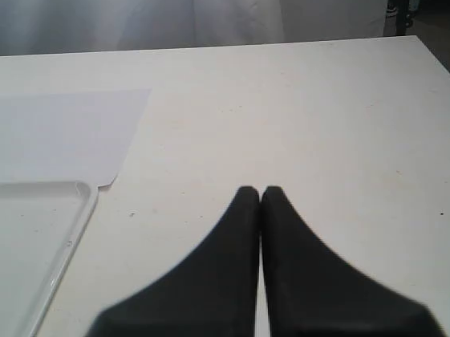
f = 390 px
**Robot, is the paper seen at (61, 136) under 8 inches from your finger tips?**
No

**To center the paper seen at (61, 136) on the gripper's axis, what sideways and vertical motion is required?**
Left by 9.0 inches, then down by 4.0 inches

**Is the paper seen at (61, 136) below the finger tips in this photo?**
No

